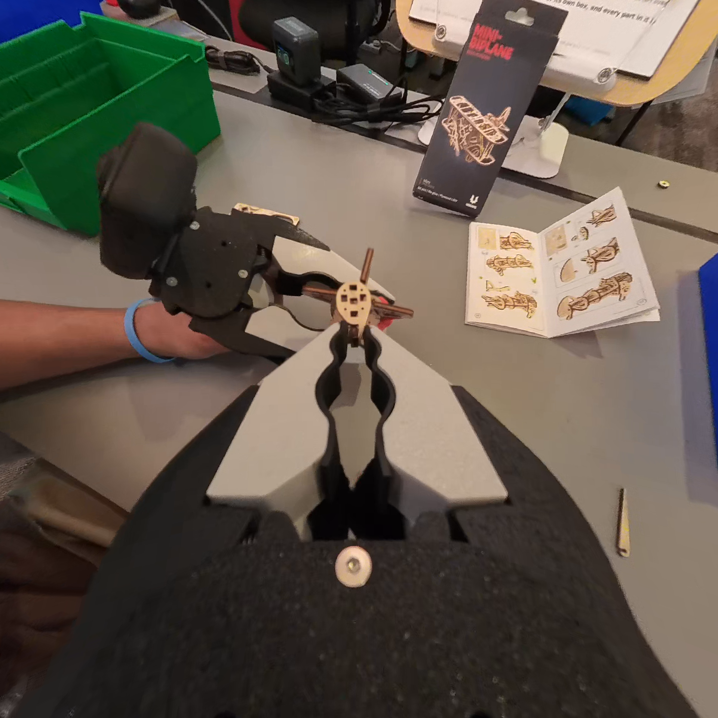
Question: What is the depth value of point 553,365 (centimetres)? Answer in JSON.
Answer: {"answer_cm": 31}

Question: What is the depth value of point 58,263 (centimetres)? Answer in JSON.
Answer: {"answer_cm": 35}

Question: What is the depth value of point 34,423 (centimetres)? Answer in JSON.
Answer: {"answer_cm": 27}

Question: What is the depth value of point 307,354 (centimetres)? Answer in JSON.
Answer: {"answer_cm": 11}

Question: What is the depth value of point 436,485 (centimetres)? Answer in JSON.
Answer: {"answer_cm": 7}

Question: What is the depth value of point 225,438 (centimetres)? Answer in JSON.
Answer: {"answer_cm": 8}

